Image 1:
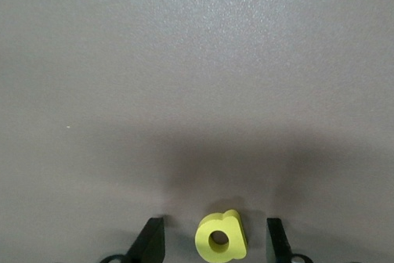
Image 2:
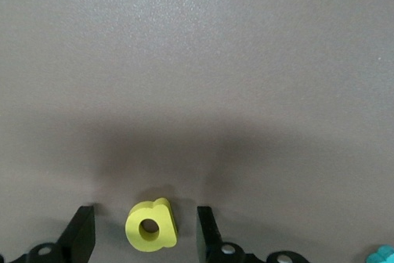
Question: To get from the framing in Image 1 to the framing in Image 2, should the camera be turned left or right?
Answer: right

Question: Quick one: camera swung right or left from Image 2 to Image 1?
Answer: left

